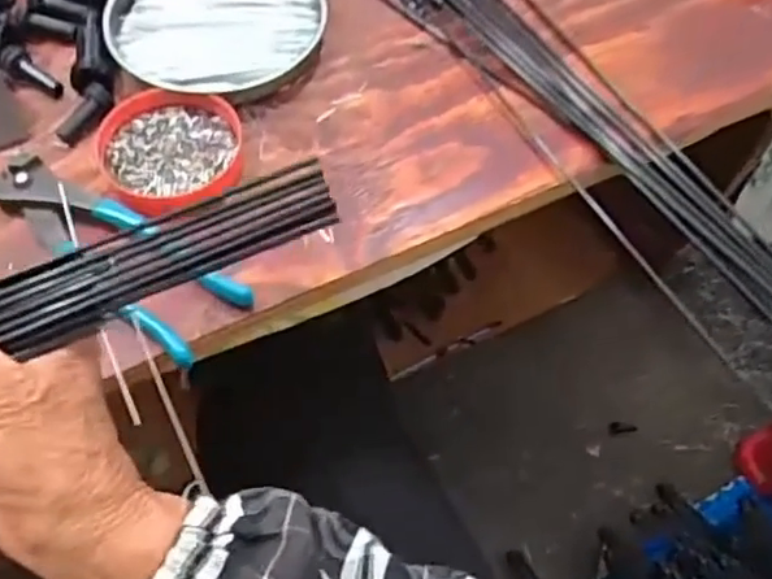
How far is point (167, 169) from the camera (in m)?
0.421
